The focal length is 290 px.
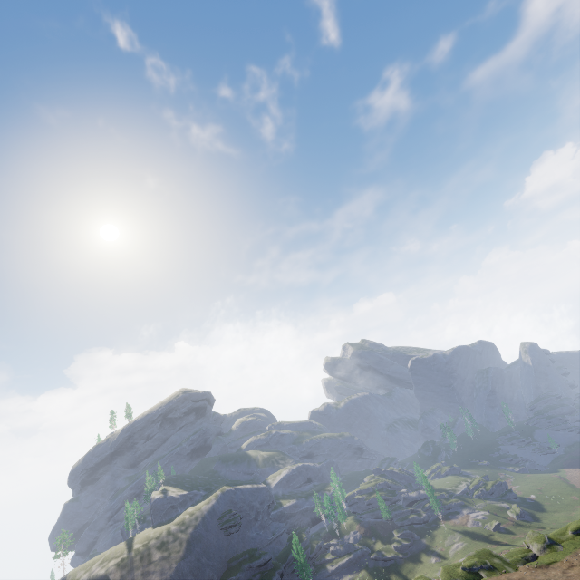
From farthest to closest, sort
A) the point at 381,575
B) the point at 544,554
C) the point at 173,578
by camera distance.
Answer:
1. the point at 381,575
2. the point at 173,578
3. the point at 544,554

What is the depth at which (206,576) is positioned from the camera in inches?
3034

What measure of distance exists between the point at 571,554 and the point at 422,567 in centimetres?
4916

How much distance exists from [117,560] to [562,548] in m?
100

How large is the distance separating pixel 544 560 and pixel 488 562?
321 inches

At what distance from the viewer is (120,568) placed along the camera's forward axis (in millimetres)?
76000

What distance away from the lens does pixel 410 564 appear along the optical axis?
79.6 meters

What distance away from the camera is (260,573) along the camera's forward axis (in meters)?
77.9

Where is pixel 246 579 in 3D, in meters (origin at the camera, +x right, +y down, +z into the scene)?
(-11.64, 76.69, 76.81)

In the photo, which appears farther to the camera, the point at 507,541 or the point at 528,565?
the point at 507,541

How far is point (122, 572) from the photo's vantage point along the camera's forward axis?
75.2 metres

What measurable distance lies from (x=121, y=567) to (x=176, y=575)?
14955mm

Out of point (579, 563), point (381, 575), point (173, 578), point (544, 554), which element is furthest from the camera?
point (381, 575)

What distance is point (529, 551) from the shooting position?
153 feet

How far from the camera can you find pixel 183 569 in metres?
76.2

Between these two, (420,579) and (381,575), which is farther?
(381,575)

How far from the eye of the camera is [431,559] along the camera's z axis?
78.1 meters

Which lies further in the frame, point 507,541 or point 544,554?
point 507,541

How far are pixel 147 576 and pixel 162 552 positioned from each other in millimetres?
5844

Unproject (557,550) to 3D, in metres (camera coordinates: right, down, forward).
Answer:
(40.98, 39.87, 44.38)

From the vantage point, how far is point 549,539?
46438 millimetres

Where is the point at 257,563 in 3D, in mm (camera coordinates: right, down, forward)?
(-8729, 74138, 78688)

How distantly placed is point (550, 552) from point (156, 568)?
8737 cm
